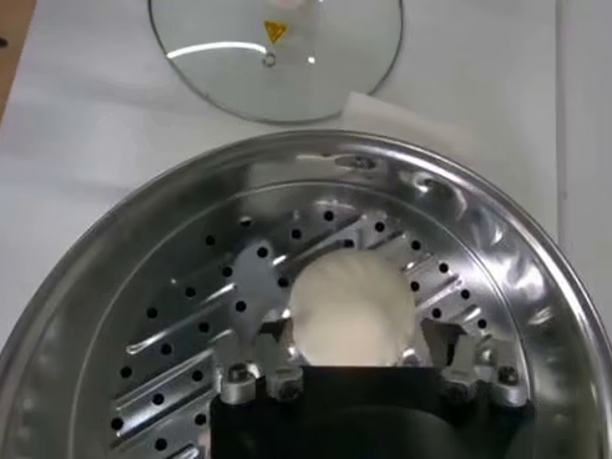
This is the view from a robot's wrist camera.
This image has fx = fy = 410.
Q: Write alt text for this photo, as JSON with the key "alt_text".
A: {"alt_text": "A robot gripper at a round white bun in a shiny metal steamer with holes, with a clear lid lying on the white surface behind it."}
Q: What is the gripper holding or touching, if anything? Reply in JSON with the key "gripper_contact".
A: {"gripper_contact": "a round white bun"}
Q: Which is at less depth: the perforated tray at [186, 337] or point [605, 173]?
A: perforated tray at [186, 337]
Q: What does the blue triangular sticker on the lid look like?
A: The triangular sticker on the clear lid is yellow, not blue.
